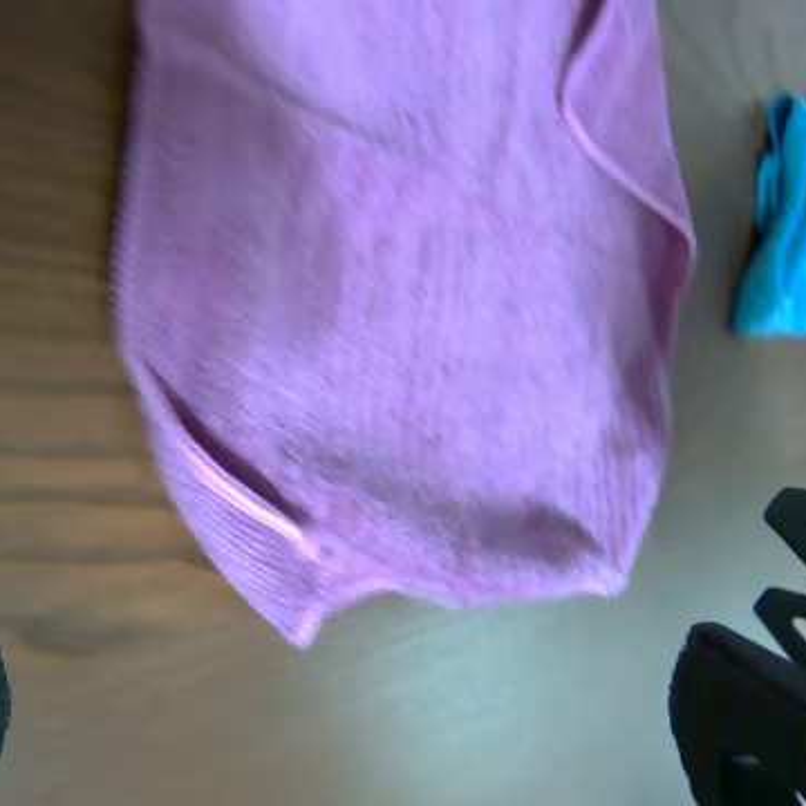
From the hand camera's perspective, the pink-purple cloth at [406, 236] is offset from the gripper centerline by 1.7 cm up.
The axial distance from the jaws to the pink-purple cloth is 16.5 cm.
Measured sideways from the fingers, the position of the pink-purple cloth is 2.6 cm right.
